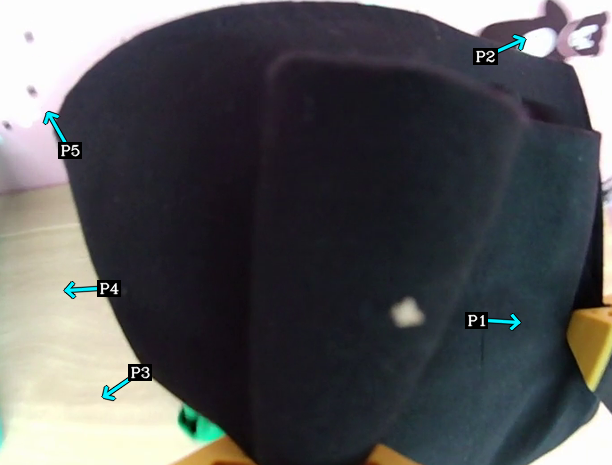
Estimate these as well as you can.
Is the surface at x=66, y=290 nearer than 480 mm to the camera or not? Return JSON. {"value": true}
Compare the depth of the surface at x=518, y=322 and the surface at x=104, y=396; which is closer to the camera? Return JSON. {"value": "surface at x=518, y=322"}
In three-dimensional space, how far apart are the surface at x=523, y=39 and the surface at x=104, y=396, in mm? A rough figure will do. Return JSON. {"value_mm": 406}
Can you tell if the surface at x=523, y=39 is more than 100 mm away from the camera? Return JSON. {"value": true}
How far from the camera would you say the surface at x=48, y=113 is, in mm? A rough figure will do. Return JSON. {"value_mm": 202}
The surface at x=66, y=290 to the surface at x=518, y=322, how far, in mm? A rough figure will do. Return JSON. {"value_mm": 301}
